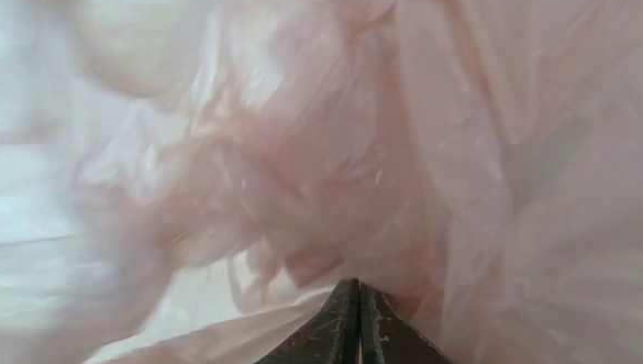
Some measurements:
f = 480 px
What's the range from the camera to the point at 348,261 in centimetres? 15.3 cm
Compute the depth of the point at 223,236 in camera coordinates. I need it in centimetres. 17.3 cm
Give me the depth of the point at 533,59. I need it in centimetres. 13.8 cm
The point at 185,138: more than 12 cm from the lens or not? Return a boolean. true
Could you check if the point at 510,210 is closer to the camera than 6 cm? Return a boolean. false
